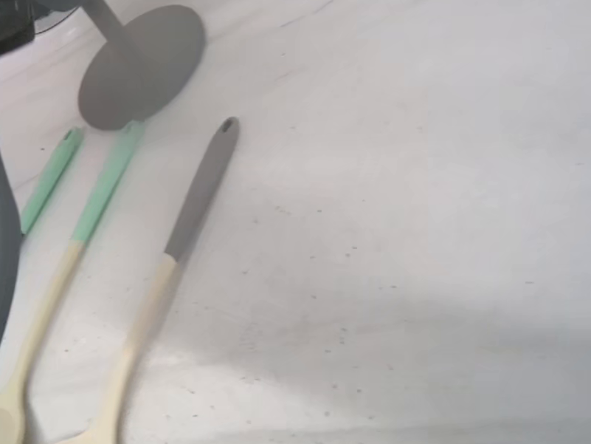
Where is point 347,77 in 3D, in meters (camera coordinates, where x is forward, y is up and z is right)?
(0.363, 0.093, 0.032)

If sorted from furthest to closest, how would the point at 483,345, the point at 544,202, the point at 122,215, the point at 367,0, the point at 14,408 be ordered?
the point at 367,0, the point at 122,215, the point at 14,408, the point at 544,202, the point at 483,345

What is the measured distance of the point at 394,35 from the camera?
14.48 inches

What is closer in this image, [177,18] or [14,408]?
[14,408]

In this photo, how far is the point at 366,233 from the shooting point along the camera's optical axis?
298 mm

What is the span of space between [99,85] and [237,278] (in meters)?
0.27

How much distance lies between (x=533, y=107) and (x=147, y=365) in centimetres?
26.2

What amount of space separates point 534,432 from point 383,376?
0.06 metres

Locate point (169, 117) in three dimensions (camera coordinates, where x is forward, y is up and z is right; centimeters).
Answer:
(40.8, 8.2, -10.9)

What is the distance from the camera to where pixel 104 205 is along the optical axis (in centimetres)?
38.1

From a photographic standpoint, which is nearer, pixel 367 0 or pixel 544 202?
pixel 544 202

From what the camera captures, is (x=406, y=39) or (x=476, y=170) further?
(x=406, y=39)

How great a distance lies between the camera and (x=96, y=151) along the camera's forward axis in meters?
0.42

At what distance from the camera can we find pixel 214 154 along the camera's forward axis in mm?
364

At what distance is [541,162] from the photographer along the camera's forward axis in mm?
289

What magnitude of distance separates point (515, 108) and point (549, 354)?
131mm

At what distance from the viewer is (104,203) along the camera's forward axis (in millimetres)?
381

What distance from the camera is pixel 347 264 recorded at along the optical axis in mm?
292

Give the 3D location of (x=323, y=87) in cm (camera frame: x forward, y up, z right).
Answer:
(36.6, 8.8, 1.6)

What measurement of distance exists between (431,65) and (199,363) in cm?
22.8

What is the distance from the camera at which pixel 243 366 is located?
280mm

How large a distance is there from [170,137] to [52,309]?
0.516 feet

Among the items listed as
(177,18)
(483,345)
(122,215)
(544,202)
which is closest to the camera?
(483,345)
